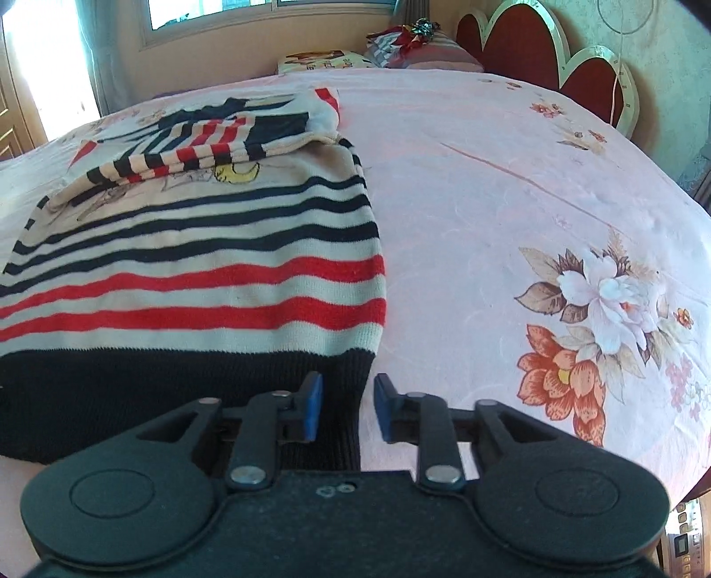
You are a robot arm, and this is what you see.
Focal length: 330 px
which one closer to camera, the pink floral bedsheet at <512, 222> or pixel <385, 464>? pixel <385, 464>
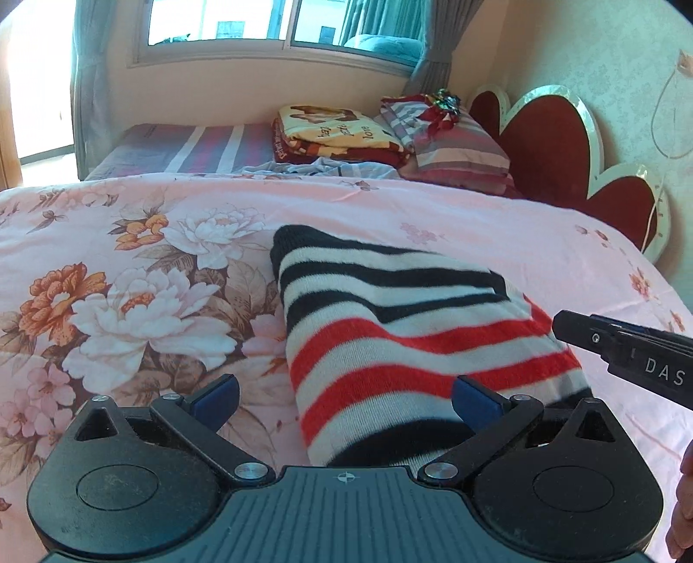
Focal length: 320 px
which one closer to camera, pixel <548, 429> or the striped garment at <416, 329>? pixel <548, 429>
